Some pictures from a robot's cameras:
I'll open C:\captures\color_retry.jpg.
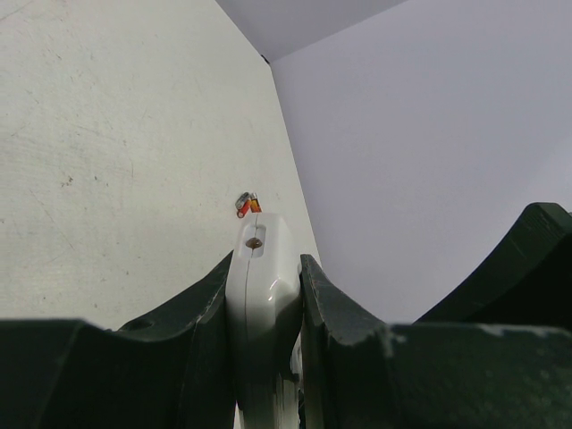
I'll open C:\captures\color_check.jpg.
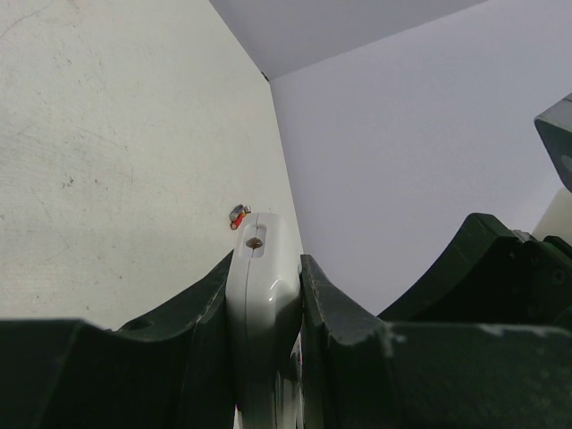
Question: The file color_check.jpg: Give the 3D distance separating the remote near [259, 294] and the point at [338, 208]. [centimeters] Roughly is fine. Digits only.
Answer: 77

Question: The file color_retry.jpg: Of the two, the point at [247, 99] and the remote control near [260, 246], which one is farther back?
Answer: point at [247, 99]

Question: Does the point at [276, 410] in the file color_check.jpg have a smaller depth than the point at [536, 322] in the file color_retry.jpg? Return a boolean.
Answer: True

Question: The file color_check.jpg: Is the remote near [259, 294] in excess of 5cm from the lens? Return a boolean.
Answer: True

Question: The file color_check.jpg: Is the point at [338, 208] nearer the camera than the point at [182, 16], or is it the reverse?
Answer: point at [182, 16]

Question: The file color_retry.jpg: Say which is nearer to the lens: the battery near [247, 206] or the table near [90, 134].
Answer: table

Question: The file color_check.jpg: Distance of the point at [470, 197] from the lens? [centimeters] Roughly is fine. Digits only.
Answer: 76

